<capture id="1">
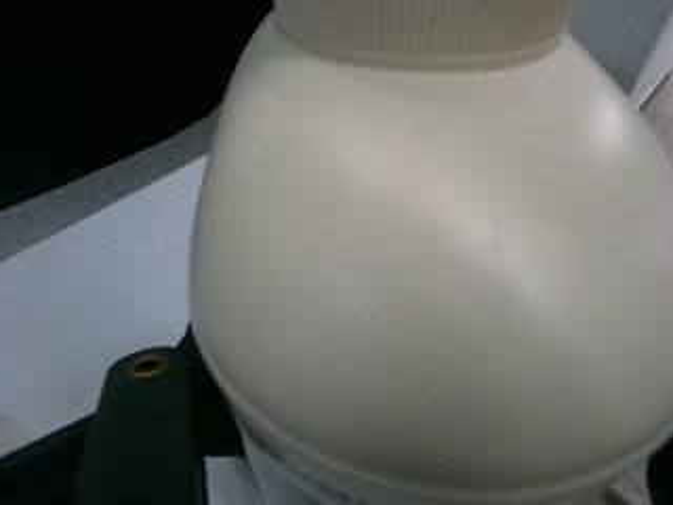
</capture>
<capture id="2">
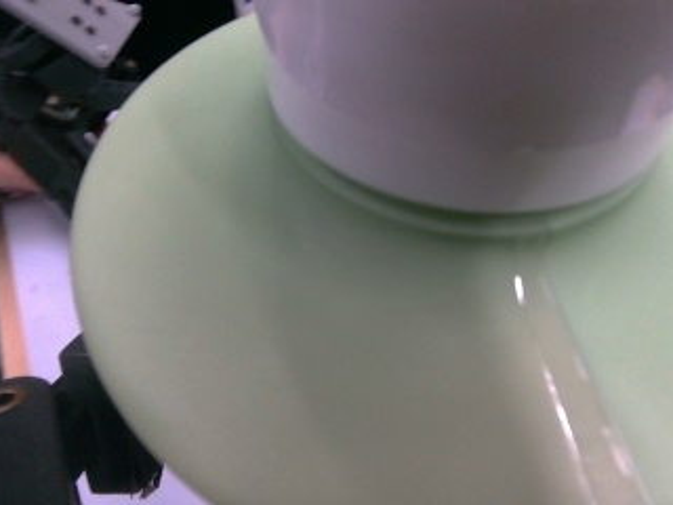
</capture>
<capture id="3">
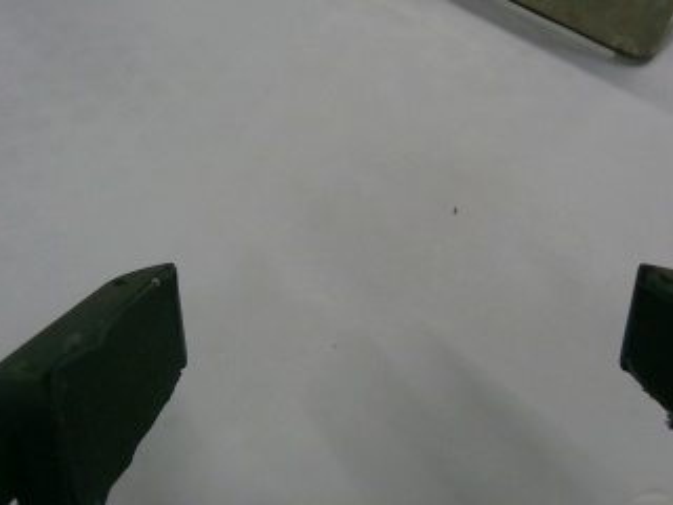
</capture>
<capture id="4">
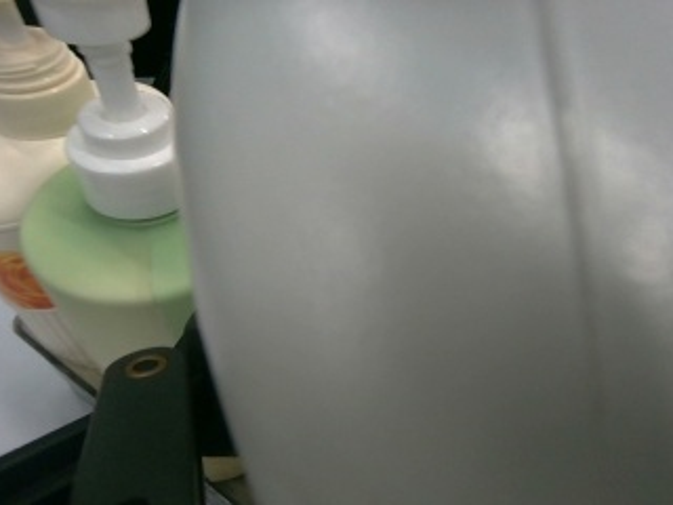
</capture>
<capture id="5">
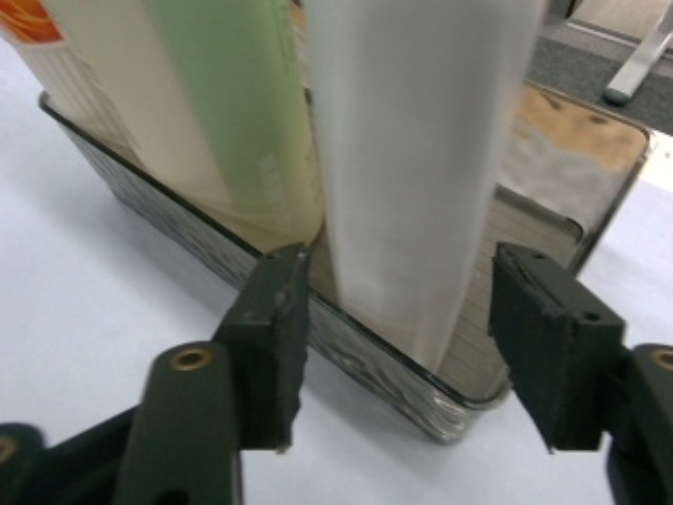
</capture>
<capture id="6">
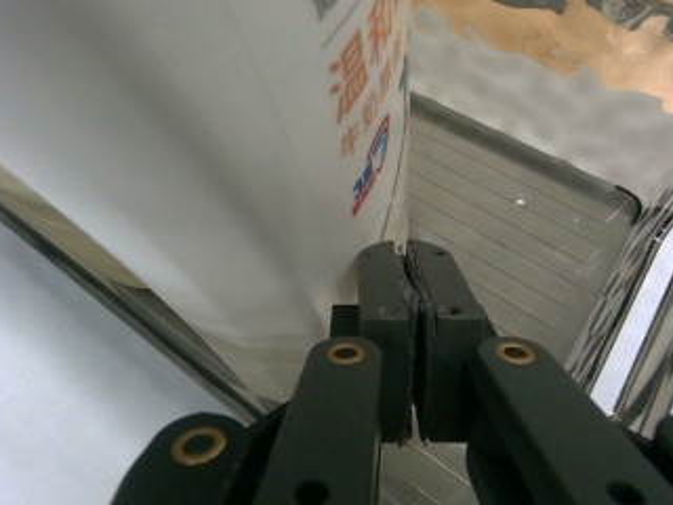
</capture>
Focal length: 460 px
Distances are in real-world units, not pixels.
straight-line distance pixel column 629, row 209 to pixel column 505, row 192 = 5 centimetres
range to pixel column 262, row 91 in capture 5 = 16 centimetres
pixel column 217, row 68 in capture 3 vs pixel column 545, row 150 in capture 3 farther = pixel column 217, row 68 in capture 3
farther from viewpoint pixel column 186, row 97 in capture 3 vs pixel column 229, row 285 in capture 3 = pixel column 186, row 97 in capture 3
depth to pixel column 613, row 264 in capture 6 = 17 centimetres
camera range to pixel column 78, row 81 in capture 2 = 26 centimetres
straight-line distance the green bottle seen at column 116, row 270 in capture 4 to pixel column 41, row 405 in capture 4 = 22 centimetres
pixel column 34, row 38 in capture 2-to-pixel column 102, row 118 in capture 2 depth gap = 6 centimetres
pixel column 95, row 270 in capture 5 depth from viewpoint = 27 centimetres
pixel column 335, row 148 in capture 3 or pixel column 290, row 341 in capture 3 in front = pixel column 290, row 341 in capture 3
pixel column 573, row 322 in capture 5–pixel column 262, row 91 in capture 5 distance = 13 centimetres
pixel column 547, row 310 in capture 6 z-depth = 16 centimetres
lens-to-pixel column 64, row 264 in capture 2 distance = 30 centimetres
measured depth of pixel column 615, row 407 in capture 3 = 13 centimetres
